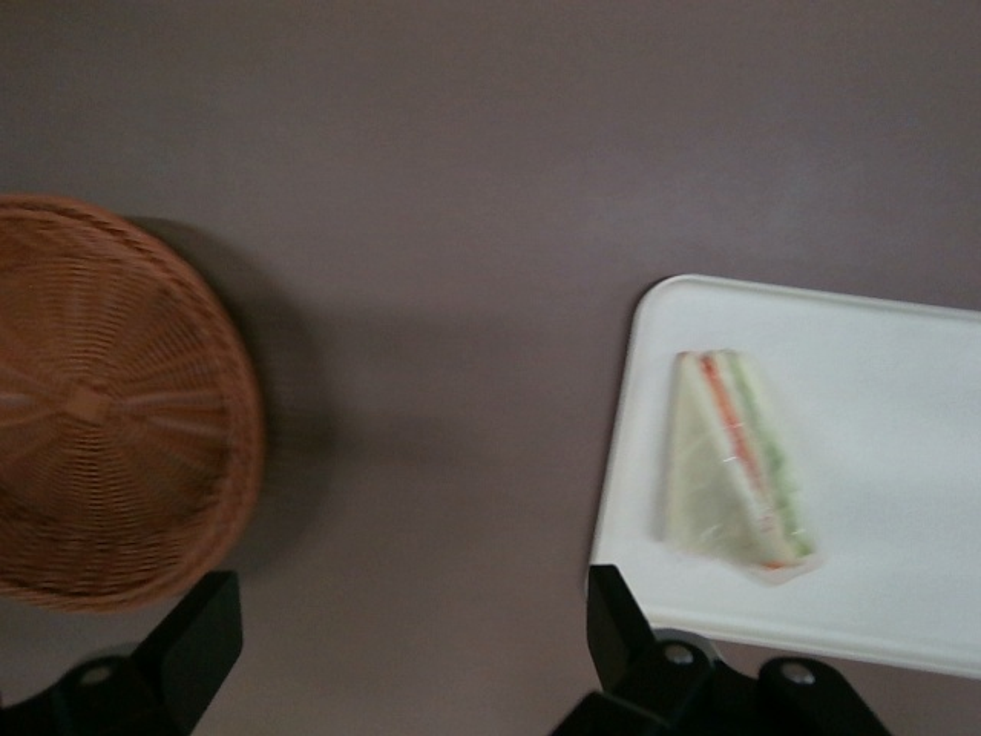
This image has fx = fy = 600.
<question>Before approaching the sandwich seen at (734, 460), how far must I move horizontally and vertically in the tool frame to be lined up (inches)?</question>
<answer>Right: 7.4 inches / down: 2.1 inches.</answer>
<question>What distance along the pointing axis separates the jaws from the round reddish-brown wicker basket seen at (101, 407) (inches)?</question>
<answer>10.9 inches.</answer>
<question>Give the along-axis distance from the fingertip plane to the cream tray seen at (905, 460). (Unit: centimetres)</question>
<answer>25.0 centimetres.</answer>
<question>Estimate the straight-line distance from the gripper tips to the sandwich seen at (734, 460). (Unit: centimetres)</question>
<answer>32.3 centimetres.</answer>
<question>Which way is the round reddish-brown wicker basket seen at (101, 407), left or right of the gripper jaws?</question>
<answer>Left.</answer>
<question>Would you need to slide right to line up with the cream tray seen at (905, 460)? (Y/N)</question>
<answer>Y.</answer>
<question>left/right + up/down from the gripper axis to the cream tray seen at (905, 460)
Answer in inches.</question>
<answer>Right: 12.0 inches / down: 2.0 inches.</answer>
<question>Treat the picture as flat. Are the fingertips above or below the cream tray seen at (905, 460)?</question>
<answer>Below.</answer>
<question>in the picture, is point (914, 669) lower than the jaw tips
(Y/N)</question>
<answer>Y.</answer>
